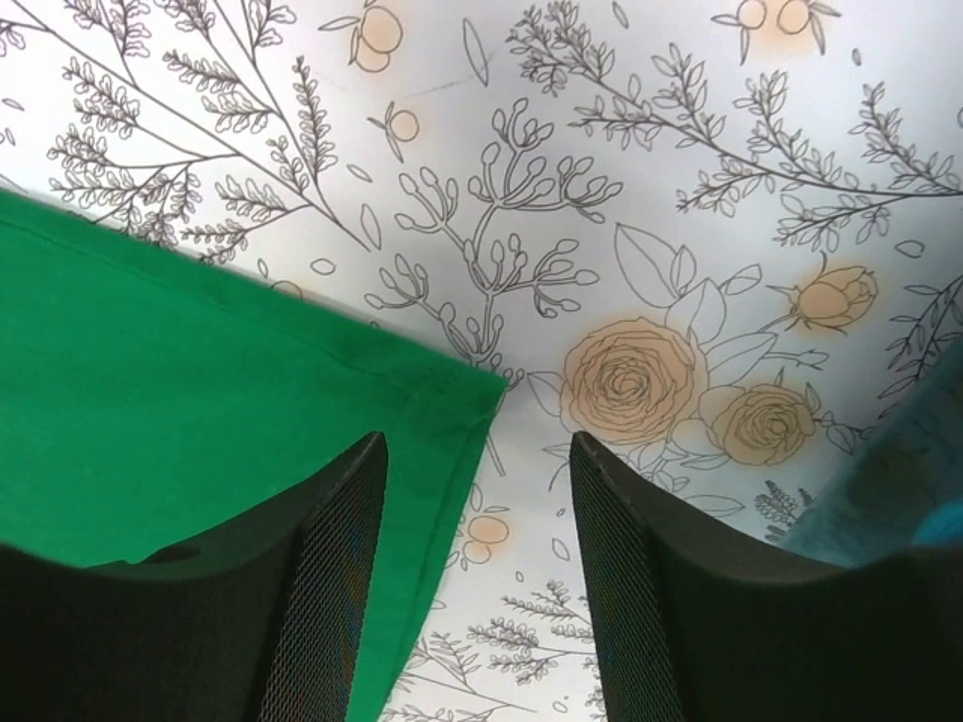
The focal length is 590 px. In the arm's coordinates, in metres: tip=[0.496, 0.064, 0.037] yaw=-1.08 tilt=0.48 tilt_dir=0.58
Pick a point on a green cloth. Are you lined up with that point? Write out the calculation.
Green cloth: at (175, 390)
Going straight down, the gripper lands at: (481, 406)
Error right in the picture ≈ -0.089 m
Error up in the picture ≈ 0.003 m
Picture right, in the arm's axes = (cos(yaw), sin(yaw)) = (cos(-1.08), sin(-1.08)) = (0.471, -0.882)
Picture up, in the arm's axes = (-sin(yaw), cos(yaw)) = (0.882, 0.471)
Move = error right × picture right + error up × picture up = -0.089 × (0.471, -0.882) + 0.003 × (0.882, 0.471) = (-0.039, 0.080) m
New position = tip + move = (0.496, 0.064) + (-0.039, 0.080) = (0.457, 0.144) m
Length of the move = √((-0.039)² + 0.080²) = 0.089 m
Lined up (within 0.02 m)? 0.089 ≥ 0.02, so no
